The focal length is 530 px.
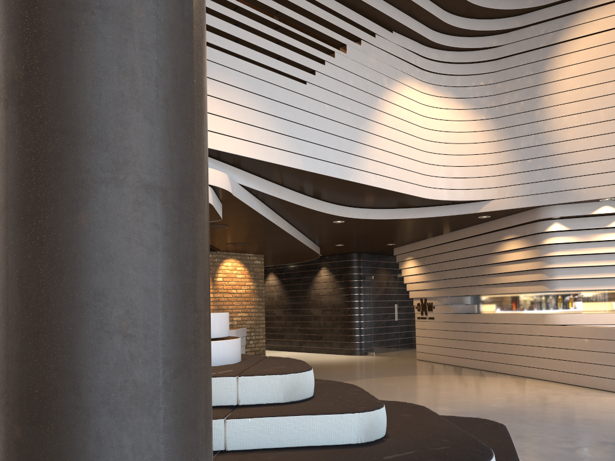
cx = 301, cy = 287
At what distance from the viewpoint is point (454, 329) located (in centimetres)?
1099

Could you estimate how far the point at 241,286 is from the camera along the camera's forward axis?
11776 mm

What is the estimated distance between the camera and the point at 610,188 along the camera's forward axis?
24.0ft

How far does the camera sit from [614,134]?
24.0ft

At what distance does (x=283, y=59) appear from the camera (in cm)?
612

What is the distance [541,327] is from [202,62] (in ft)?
28.9

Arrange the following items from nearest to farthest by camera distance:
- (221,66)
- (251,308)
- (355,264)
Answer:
(221,66) → (251,308) → (355,264)

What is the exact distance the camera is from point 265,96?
19.1 feet

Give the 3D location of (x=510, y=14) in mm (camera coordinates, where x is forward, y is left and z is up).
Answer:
(7919, -3132, 4086)

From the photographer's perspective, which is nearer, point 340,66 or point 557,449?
point 557,449

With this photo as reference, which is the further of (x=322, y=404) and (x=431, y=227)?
(x=431, y=227)

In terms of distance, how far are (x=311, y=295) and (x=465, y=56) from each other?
804 cm

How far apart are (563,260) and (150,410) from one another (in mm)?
8495

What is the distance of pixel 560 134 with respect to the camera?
25.2 ft

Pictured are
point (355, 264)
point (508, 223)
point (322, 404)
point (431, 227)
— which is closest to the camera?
point (322, 404)

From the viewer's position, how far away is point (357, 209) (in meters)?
8.57

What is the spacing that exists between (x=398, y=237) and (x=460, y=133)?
3.16 meters

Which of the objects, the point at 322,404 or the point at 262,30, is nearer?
the point at 322,404

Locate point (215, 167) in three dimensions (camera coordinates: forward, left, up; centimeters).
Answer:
(563, 91, 128)

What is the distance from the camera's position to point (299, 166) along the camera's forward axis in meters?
6.14

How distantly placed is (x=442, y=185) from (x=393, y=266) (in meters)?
5.30

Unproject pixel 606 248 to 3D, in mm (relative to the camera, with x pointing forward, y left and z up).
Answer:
(7888, -4551, 581)

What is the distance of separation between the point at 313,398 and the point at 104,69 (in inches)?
99.8
